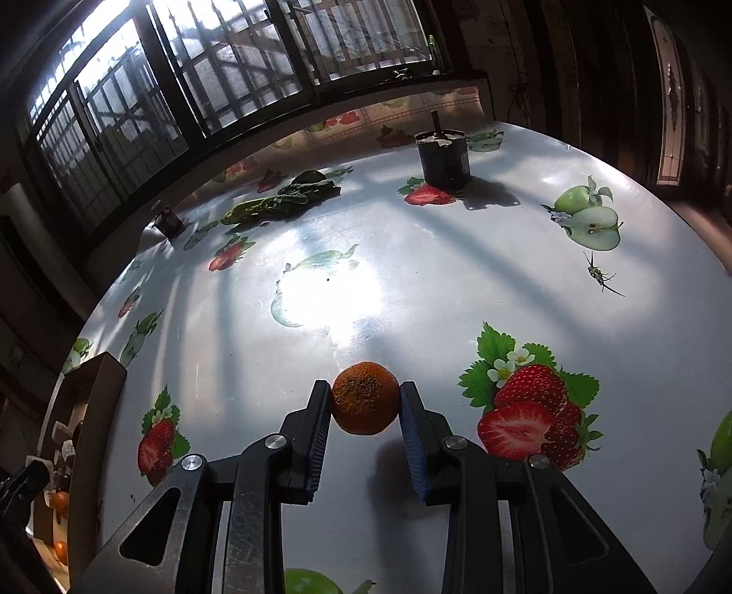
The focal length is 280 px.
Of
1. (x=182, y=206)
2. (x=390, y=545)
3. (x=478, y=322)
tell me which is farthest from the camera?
(x=182, y=206)

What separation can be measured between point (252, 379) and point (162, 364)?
134 millimetres

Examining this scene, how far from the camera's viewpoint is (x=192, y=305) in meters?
0.28

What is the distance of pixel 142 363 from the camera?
24.6cm

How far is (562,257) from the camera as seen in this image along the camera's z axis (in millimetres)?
174

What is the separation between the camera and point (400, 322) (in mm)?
182

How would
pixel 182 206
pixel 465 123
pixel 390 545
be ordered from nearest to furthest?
pixel 390 545
pixel 465 123
pixel 182 206

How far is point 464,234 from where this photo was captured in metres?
0.22

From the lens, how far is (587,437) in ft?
0.31

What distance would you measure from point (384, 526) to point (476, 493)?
7.4 cm

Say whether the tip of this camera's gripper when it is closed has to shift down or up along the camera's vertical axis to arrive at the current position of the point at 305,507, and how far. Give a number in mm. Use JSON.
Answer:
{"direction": "down", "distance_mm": 63}

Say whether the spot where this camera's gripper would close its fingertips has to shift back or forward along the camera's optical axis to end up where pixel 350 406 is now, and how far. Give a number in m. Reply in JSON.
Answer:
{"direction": "back", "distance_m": 0.019}

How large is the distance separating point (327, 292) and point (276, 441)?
6.18 inches

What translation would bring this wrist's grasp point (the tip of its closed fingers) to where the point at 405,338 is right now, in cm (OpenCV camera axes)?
(2.6, -2.2, 4.3)

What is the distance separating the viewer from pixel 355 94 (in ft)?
2.92

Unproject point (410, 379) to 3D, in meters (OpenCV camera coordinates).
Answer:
(0.027, 0.035, 0.153)

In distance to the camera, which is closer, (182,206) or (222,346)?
(222,346)

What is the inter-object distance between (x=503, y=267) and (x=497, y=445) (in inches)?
5.02

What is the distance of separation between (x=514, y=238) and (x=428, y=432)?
0.618 ft

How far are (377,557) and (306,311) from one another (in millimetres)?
175

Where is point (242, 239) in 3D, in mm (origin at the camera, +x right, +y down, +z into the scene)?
(-167, -106, 359)

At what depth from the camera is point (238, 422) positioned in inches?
6.49

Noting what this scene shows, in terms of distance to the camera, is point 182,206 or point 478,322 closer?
point 478,322

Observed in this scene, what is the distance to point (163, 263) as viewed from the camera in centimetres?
44.0

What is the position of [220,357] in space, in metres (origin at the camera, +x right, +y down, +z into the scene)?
(-0.117, 0.035, 0.211)

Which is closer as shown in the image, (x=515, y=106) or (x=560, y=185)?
(x=560, y=185)

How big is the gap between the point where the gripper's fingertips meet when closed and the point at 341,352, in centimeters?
5.4
